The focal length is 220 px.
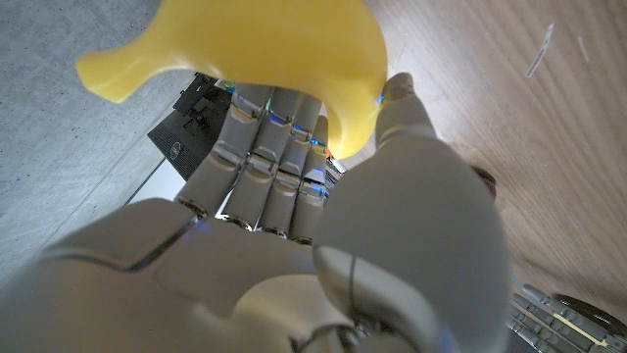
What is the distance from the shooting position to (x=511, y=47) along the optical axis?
164 millimetres

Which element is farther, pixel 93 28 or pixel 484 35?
pixel 93 28

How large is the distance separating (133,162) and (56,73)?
3.319 feet

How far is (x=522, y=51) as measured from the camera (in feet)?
0.53

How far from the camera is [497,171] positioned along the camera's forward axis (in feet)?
0.88

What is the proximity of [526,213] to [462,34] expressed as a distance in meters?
0.25

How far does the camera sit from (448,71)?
0.691 feet

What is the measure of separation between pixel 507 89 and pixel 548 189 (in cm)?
13.5

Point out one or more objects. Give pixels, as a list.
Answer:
- banana [265, 49]

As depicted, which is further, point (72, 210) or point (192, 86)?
point (72, 210)

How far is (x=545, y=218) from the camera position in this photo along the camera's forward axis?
0.911 feet

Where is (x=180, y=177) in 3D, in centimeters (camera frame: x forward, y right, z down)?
(206.9, -122.6, -3.3)

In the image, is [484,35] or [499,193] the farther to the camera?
[499,193]

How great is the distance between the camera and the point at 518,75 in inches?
6.94

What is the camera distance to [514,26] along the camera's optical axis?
0.15m

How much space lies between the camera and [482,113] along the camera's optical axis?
22.2 centimetres

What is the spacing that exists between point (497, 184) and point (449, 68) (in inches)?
6.88

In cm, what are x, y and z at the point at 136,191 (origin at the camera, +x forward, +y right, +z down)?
(195.5, -155.5, 8.3)
